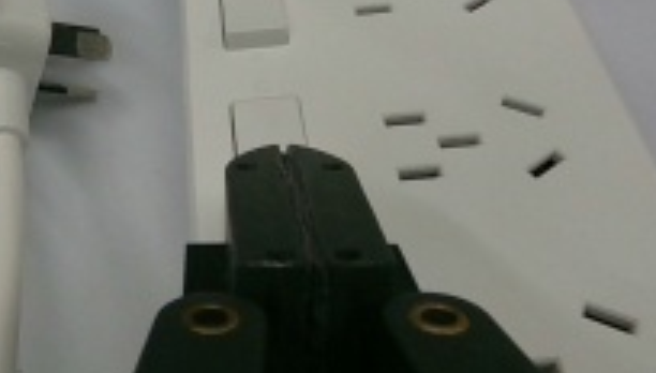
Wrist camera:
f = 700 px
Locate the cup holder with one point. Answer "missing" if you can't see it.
missing
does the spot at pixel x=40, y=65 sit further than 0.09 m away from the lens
yes
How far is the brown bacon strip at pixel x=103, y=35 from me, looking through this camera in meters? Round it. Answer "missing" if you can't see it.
missing
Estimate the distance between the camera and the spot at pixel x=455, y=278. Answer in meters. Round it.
Around 0.12 m.
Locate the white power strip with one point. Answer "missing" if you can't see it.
x=493, y=146
